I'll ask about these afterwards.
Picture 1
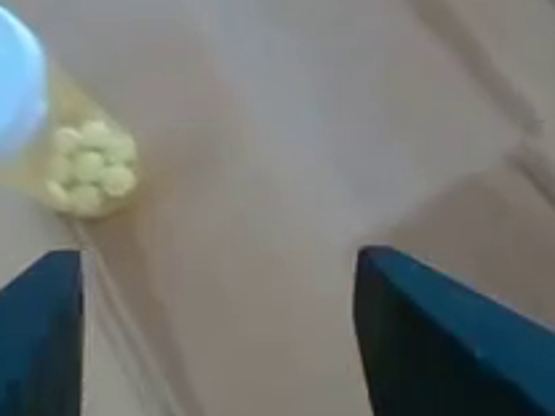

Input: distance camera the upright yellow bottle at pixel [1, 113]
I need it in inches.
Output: Looks like 4.8 in.
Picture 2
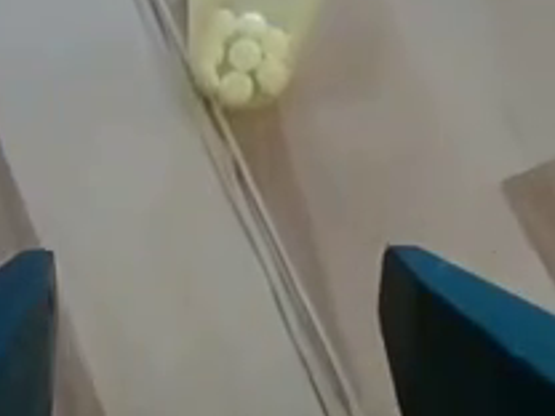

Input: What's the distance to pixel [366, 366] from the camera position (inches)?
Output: It's about 6.5 in away.
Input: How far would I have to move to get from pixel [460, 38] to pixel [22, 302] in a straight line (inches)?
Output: I get 5.0 in.
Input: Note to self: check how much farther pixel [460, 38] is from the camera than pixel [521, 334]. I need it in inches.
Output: 4.0 in, approximately.
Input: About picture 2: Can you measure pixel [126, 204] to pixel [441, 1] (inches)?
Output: The distance is about 3.1 in.
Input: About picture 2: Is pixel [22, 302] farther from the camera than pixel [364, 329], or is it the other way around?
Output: Pixel [364, 329] is the more distant one.
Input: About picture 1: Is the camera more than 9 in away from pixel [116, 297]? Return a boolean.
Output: false
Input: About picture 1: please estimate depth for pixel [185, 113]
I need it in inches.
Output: Estimated at 7.1 in.
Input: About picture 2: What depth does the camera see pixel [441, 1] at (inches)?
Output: Approximately 7.4 in.
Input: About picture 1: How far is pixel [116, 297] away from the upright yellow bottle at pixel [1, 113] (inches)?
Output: Estimated: 2.5 in.
